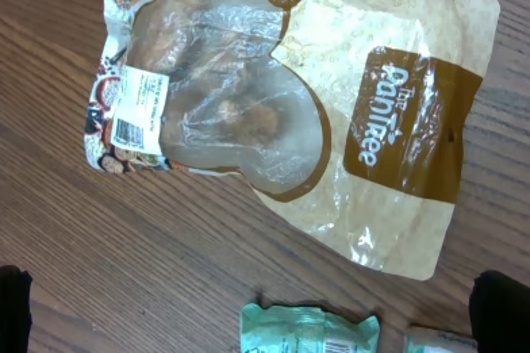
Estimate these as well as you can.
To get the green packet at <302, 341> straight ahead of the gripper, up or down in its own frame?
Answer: down
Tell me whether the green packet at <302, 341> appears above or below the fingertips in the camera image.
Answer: below
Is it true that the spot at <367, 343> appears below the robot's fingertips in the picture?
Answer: yes
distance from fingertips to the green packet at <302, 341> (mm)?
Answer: 176 mm
